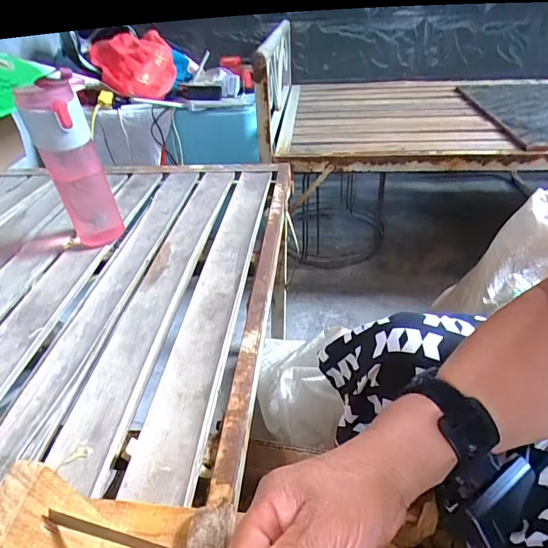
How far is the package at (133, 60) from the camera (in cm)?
117.3
